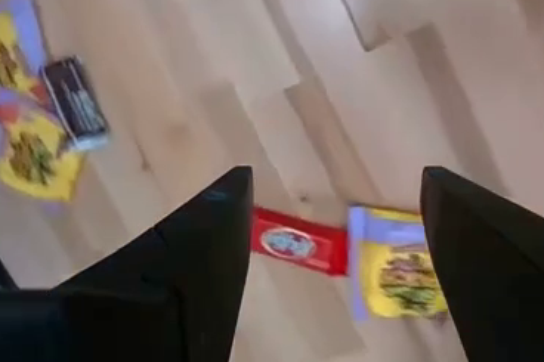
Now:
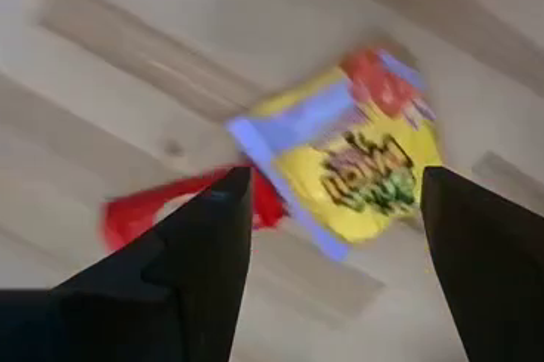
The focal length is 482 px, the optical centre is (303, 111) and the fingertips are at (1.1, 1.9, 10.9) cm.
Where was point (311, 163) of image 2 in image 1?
[382, 257]
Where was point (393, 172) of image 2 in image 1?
[426, 289]
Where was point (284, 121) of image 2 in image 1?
[383, 226]
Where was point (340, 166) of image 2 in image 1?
[397, 268]
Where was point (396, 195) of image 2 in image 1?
[419, 302]
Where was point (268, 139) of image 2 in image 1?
[366, 229]
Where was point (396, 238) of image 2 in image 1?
[396, 326]
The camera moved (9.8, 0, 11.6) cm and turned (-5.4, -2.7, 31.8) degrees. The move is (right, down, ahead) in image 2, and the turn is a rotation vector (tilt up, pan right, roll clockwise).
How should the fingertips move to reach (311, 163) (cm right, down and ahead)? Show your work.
Same point in image 1: (382, 257)
Lens distortion: small
Corrected for the turn = (382, 257) rotated by (5.4, 2.7, -31.8) degrees = (455, 144)
Disparity in x = 455 - 311 = 144 px
Pixels from centre = 455 - 303 = 152 px
Depth = (focal length * move right - pixels from centre * move ahead) / disparity = (482 * 9.8 - 152 * 11.6) / 144 = (4723.6 - 1763.2) / 144 = 2960.4 / 144 = 20.6 cm
Right of the camera = (x - centre x) * depth / focal length = (311 - 303) * 20.6 / 482 = 0.3 cm
Down from the camera = (y - centre y) * depth / focal length = (163 - 111) * 20.6 / 482 = 2.2 cm
Offset = (right, down, depth) - fingertips = (0.3, 2.2, 20.6) - (1.1, 1.9, 10.9) = (-0.8, 0.3, 9.7) cm
Between the fingers? no
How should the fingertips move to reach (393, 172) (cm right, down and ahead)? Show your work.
Same point in image 1: (426, 289)
Lens distortion: small
Corrected for the turn = (426, 289) rotated by (5.4, 2.7, -31.8) degrees = (510, 148)
Disparity in x = 510 - 393 = 117 px
Pixels from centre = 510 - 303 = 207 px
Depth = (focal length * move right - pixels from centre * move ahead) / disparity = (482 * 9.8 - 207 * 11.6) / 117 = (4723.6 - 2401.2) / 117 = 2322.4 / 117 = 19.8 cm
Right of the camera = (x - centre x) * depth / focal length = (393 - 303) * 19.8 / 482 = 3.7 cm
Down from the camera = (y - centre y) * depth / focal length = (172 - 111) * 19.8 / 482 = 2.5 cm
Offset = (right, down, depth) - fingertips = (3.7, 2.5, 19.8) - (1.1, 1.9, 10.9) = (2.6, 0.6, 8.9) cm
Between the fingers? no
